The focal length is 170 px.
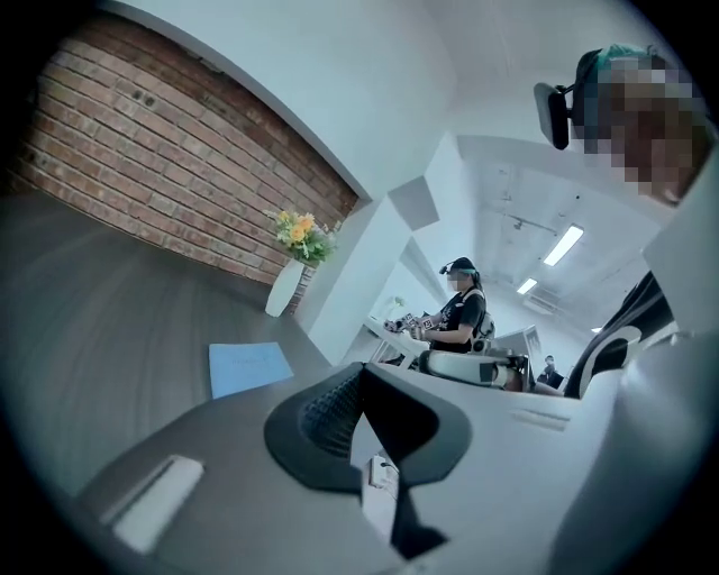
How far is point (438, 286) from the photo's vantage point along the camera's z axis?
2.302 meters

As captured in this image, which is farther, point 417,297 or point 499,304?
point 499,304

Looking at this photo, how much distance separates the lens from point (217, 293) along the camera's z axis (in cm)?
43.1

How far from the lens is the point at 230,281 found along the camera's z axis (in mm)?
556

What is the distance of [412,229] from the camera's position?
1.078 metres

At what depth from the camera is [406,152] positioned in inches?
30.50

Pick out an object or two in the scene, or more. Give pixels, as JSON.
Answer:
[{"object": "brick wall", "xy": [147, 169]}]

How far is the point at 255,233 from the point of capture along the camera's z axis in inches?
24.87

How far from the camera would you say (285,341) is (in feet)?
1.448

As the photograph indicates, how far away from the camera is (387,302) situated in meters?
1.647

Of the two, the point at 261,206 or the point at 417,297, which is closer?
the point at 261,206

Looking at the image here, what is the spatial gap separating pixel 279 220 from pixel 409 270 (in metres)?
1.430

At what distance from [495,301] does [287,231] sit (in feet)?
17.336

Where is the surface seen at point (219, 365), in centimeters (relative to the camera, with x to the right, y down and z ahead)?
(-25.1, 14.0, 23.2)

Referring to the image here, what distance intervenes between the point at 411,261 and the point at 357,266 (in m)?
0.929

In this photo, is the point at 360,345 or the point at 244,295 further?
the point at 360,345

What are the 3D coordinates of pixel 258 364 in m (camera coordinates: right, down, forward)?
(-0.209, 0.159, 0.298)

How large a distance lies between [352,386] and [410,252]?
4.908 feet
